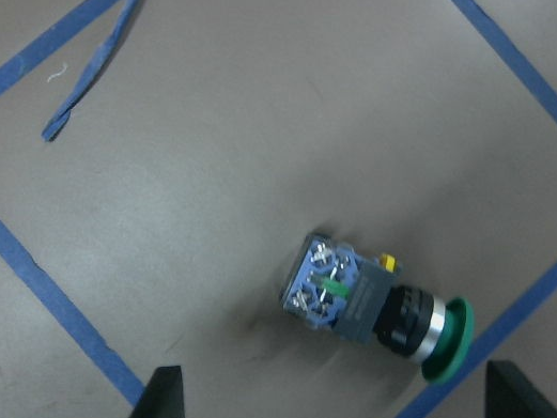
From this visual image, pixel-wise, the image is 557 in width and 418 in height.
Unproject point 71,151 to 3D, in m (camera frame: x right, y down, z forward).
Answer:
(-0.095, -0.026, 0.228)

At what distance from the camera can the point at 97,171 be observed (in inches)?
9.01

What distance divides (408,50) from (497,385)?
6.41 inches

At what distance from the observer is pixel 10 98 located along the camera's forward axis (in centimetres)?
22.7

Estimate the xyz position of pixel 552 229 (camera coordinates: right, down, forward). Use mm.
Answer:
(135, 10, 241)

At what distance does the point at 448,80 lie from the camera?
240 millimetres

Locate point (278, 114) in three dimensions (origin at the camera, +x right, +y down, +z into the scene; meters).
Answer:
(0.000, -0.045, 0.234)

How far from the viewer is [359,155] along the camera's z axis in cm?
23.6

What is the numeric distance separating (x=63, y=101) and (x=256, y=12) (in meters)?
0.10

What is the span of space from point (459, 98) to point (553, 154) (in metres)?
0.06

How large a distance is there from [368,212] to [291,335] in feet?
0.22

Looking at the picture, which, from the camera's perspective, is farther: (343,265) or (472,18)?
(472,18)

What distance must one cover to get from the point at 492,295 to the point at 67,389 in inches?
7.96

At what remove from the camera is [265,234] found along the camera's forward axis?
0.764 ft

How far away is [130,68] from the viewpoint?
23.1 cm

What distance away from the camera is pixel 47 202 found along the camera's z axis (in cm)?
22.7

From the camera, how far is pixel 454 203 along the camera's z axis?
23.9 centimetres

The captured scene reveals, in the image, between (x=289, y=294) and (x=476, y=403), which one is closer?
(x=289, y=294)

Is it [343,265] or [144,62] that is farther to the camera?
[144,62]

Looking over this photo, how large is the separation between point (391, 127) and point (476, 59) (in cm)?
5.5

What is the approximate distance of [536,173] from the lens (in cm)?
24.1
